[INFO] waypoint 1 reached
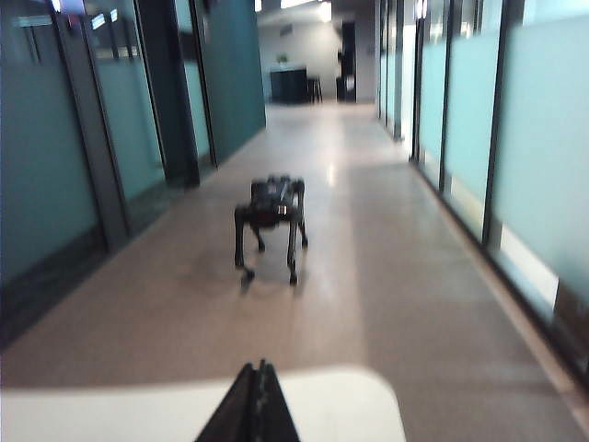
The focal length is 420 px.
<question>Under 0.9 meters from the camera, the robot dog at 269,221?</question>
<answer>No</answer>
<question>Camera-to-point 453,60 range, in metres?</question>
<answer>2.94 meters</answer>
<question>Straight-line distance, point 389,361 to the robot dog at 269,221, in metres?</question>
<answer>0.86 meters</answer>
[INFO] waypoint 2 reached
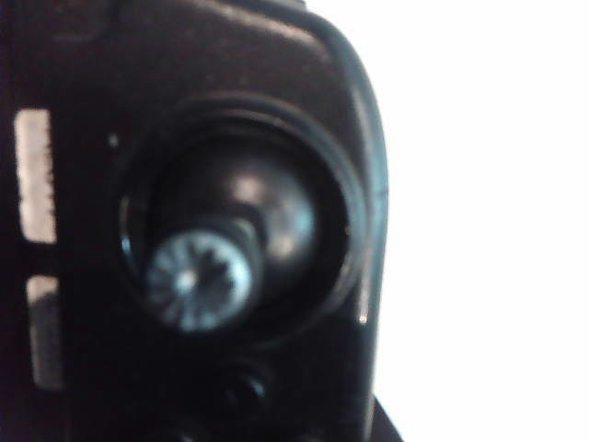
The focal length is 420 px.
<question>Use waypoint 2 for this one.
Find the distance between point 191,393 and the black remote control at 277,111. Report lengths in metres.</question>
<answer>0.05 meters</answer>
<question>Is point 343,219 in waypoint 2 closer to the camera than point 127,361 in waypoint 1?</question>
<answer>Yes</answer>
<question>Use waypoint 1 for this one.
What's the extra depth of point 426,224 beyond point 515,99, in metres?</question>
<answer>0.96 meters</answer>
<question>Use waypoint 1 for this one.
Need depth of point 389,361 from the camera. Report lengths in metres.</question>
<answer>1.61 meters</answer>
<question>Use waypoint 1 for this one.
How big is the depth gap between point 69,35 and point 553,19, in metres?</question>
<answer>0.73 meters</answer>
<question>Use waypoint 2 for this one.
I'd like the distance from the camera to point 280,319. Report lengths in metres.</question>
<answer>0.07 meters</answer>
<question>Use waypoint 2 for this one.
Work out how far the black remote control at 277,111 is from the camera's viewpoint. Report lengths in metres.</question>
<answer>0.06 meters</answer>
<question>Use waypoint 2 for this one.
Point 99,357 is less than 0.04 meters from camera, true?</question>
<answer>No</answer>
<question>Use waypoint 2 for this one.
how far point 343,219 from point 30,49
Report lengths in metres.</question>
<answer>0.06 meters</answer>
